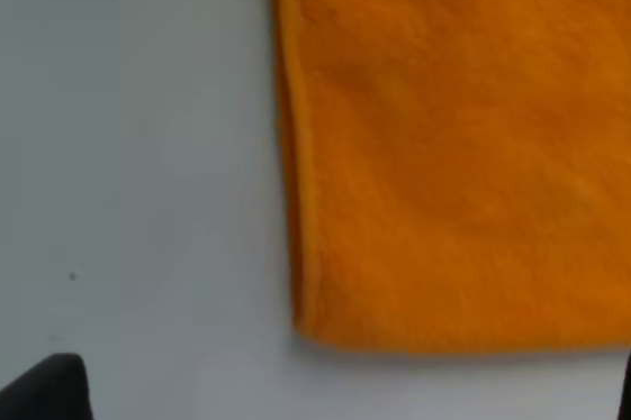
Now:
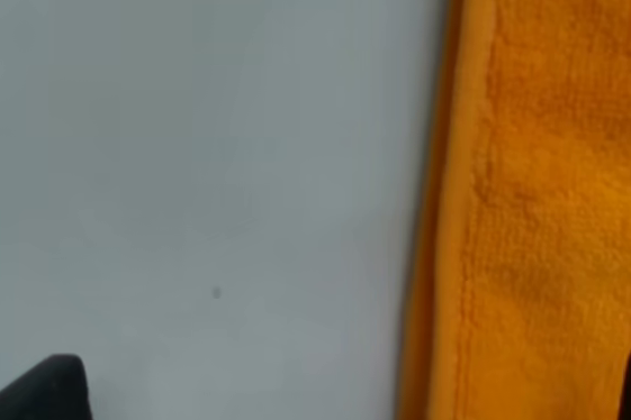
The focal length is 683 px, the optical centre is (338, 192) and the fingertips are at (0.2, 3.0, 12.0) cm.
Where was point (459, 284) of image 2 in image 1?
[303, 77]
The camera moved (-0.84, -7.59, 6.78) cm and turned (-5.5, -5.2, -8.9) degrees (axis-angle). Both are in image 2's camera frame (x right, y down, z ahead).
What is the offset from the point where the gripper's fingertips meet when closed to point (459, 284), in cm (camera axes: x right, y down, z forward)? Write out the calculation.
Match in image 1: (303, 77)
Lens distortion: small
Without the rotation = (303, 77) rotated by (5.5, 5.2, 8.9) degrees = (389, 9)
Disparity in y = 9 - 284 = -275 px
Pixels from centre = 9 - 192 = -183 px
Depth = (focal length * move down - pixels from centre * move ahead) / disparity = (683 * (-7.59) - (-183) * 6.78) / (-275) = (-5183.97 - (-1240.74)) / (-275) = -3943.23 / (-275) = 14.3 cm
Right of the camera = (x - centre x) * depth / focal length = (459 - 338) * 14.3 / 683 = 2.5 cm
Down from the camera = (y - centre y) * depth / focal length = (284 - 192) * 14.3 / 683 = 1.9 cm
Offset = (right, down, depth) - fingertips = (2.5, 1.9, 14.3) - (0.2, 3.0, 12.0) = (2.3, -1.1, 2.3) cm
If I closed now, would that point be between the fingertips? no
